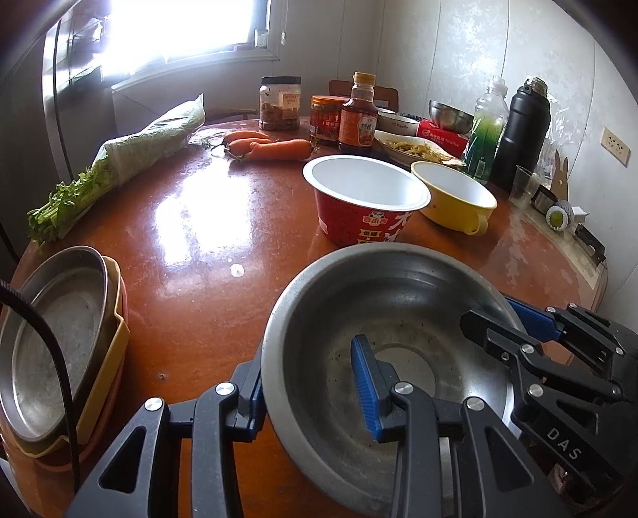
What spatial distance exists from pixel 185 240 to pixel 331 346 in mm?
162

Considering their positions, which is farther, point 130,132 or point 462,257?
point 130,132

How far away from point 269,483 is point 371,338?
0.102m

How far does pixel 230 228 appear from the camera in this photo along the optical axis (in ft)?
0.701

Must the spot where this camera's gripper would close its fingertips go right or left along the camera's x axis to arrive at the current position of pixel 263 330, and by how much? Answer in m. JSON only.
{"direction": "left", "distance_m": 0.033}

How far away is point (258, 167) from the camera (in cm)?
31.6

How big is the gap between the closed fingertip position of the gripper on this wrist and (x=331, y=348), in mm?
9

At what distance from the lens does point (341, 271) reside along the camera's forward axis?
0.130m

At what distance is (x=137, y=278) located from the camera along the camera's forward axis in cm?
16.4

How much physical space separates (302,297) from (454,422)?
82 mm

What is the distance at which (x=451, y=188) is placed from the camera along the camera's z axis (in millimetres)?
276

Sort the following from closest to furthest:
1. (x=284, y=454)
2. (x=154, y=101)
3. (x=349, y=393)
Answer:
1. (x=284, y=454)
2. (x=349, y=393)
3. (x=154, y=101)

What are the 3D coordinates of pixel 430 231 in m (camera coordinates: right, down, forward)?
(0.121, -0.050, 0.238)

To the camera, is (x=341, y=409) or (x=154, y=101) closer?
(x=341, y=409)

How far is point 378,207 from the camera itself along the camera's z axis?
6.09 inches

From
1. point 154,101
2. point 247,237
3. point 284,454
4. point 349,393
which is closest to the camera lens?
point 284,454

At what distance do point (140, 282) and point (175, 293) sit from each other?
4.1 cm

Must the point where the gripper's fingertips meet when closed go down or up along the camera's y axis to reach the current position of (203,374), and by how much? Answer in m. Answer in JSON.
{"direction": "down", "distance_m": 0.020}

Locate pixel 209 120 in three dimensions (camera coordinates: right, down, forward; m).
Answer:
(-0.558, -0.821, 0.991)

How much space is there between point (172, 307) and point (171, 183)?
22.7 centimetres

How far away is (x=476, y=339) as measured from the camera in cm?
12.2

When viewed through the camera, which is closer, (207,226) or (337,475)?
(337,475)

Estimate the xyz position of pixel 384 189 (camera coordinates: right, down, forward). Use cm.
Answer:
(6.9, -9.0, 22.9)

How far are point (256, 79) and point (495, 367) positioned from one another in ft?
4.805

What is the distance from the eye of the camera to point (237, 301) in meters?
0.160

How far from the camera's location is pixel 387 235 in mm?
189

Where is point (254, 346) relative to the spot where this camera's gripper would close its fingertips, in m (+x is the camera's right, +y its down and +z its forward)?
(-0.037, 0.005, 0.008)
